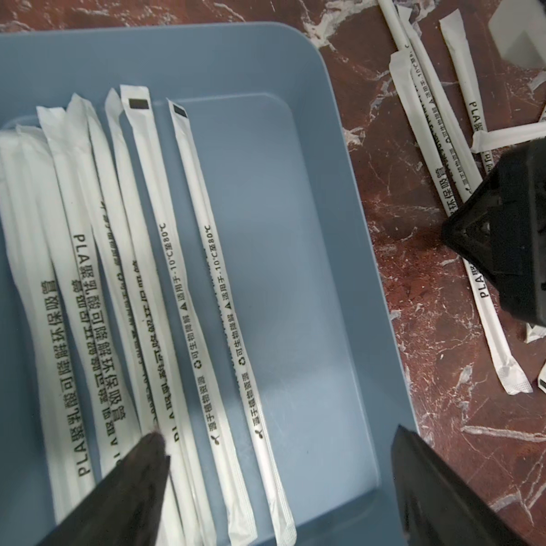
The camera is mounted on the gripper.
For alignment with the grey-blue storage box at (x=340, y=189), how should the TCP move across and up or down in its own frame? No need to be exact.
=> 3 cm right, 5 cm up.
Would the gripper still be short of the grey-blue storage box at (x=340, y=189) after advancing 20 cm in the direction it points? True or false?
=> False.
